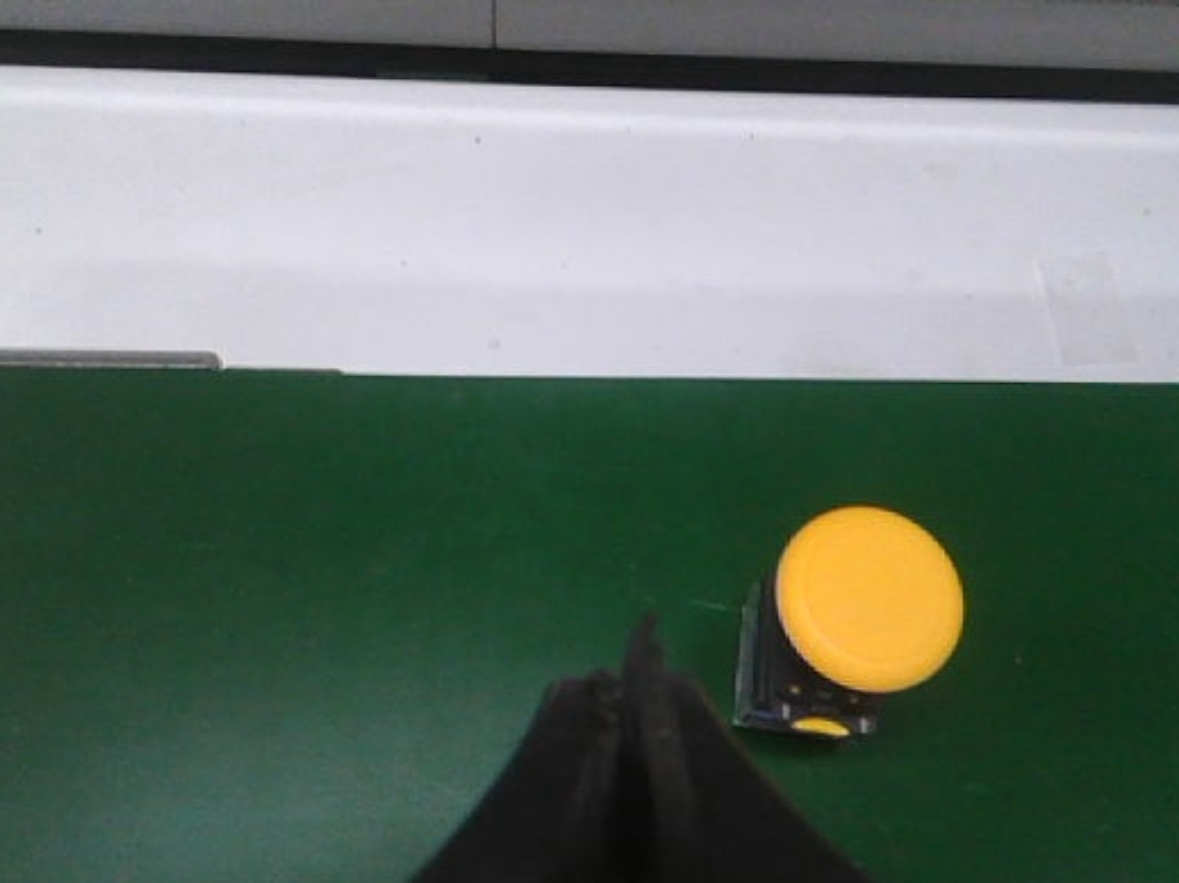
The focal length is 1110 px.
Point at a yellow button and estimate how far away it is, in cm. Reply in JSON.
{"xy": [868, 590], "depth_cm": 24.4}
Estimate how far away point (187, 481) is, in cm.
30.1
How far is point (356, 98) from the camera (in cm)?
43.7
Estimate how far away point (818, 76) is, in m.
0.467
